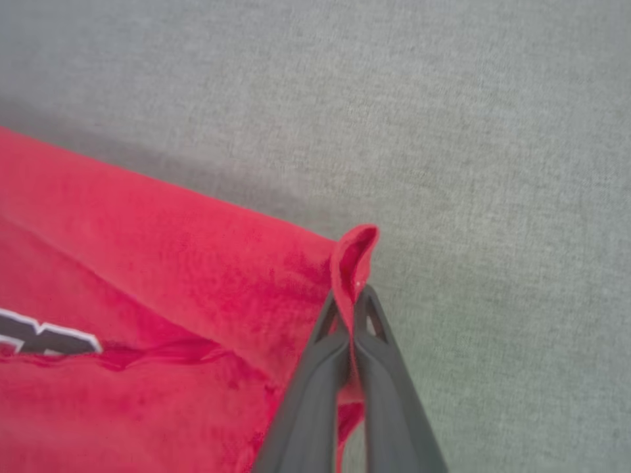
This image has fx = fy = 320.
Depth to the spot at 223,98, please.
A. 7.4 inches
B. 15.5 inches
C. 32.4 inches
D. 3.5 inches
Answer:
A
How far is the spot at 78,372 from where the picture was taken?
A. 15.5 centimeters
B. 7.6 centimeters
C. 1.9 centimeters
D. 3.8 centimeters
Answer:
A
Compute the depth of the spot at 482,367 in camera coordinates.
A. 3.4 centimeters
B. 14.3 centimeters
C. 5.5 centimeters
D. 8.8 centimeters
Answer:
B
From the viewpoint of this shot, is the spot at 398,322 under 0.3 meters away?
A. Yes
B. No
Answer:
A
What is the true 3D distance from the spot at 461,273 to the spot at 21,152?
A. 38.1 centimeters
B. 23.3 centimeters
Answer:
B
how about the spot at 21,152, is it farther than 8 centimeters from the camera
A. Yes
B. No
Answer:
A
